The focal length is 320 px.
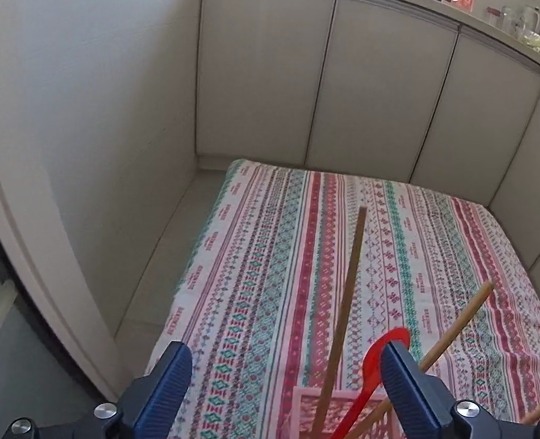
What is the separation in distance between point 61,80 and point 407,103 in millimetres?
971

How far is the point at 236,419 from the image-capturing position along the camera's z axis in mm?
257

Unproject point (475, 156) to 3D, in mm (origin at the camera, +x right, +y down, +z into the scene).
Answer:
(766, -262, 1023)

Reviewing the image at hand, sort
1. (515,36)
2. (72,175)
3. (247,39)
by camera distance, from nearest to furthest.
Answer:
(72,175)
(247,39)
(515,36)

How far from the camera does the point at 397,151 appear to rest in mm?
1066

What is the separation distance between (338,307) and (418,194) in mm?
364

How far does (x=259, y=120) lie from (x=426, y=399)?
1067 mm

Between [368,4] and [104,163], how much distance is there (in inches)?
33.04

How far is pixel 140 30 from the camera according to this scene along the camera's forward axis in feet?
1.777

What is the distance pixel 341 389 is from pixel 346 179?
1.419ft

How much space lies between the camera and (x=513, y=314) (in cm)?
39.0

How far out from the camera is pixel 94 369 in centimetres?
32.2

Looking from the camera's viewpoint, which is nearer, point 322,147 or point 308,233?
point 308,233

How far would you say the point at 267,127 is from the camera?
1077mm

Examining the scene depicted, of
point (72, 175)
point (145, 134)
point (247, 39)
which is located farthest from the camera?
point (247, 39)

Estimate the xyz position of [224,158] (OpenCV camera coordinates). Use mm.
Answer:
(-167, -225, 1168)

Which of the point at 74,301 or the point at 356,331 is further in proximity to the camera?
the point at 356,331

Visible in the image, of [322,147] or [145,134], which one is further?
[322,147]

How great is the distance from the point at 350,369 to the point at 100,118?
21.54 inches

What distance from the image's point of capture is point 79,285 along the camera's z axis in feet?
0.993

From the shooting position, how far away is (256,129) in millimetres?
1084

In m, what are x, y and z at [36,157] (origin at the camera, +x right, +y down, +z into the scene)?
(-0.194, -0.058, 0.213)

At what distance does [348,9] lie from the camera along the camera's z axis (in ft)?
2.627
